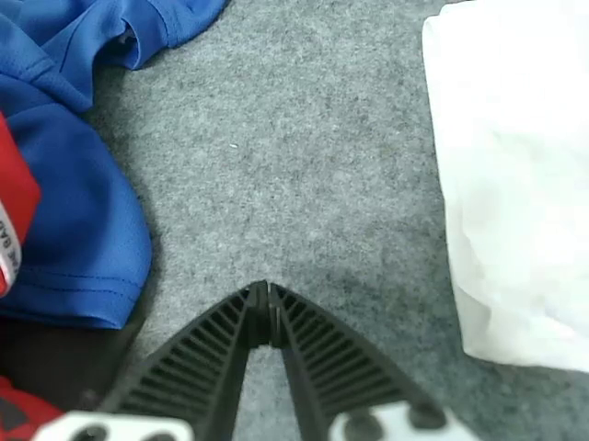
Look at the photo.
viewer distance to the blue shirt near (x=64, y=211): 16.3 cm
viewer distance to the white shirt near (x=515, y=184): 16.5 cm
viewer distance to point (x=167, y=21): 20.4 cm
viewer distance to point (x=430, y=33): 19.9 cm
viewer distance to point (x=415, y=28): 20.4 cm
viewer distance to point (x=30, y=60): 15.9 cm
